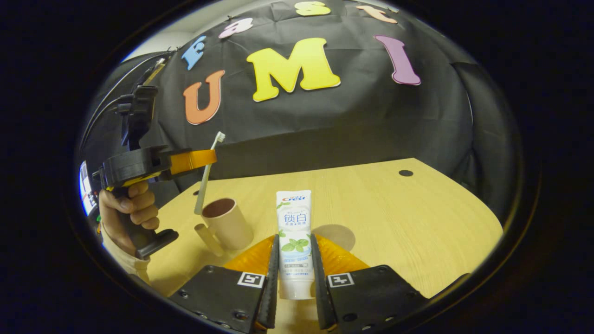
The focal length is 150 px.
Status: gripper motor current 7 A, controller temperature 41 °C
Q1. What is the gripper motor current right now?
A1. The gripper motor current is 7 A.

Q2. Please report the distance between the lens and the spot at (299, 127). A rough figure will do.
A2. 0.54 m

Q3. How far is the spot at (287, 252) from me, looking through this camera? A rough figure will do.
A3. 0.11 m

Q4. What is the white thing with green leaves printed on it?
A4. It is a tube of toothpaste.

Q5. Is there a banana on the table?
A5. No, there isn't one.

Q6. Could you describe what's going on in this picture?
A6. A gripper is reaching over a light wooden table and has a white tube of toothpaste between its jaws. To the left, a hand works a second gripper that holds a toothbrush by a brownish cup. Colorful letters decorate the black cloth hanging behind the table.

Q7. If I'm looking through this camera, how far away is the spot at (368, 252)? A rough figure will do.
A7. 0.20 m

